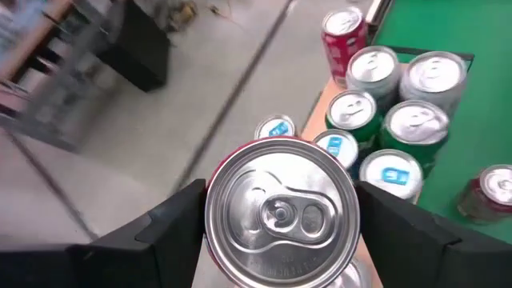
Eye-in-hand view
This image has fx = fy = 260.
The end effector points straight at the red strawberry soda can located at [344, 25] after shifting 11cm right and 9cm up.
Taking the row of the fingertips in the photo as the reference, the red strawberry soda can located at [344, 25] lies above it.
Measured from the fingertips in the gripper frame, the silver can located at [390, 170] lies 12cm right, 5cm down and 13cm forward.
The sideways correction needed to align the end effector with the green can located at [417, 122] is 15cm right.
